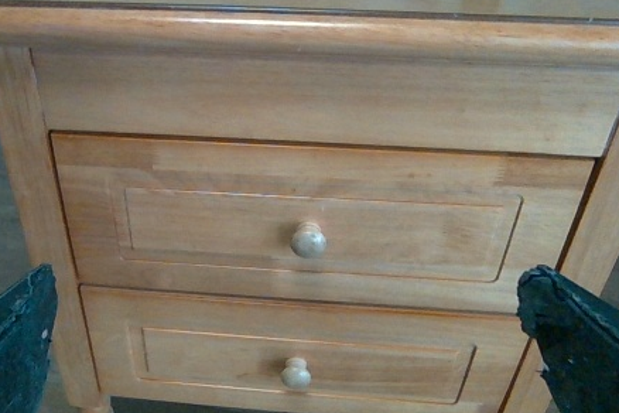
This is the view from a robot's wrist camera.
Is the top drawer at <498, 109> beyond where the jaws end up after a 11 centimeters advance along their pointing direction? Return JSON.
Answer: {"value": true}
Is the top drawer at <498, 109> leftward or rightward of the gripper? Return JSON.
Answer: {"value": "right"}
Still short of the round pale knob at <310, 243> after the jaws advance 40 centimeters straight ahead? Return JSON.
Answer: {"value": false}
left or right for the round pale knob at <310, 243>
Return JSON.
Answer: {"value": "right"}
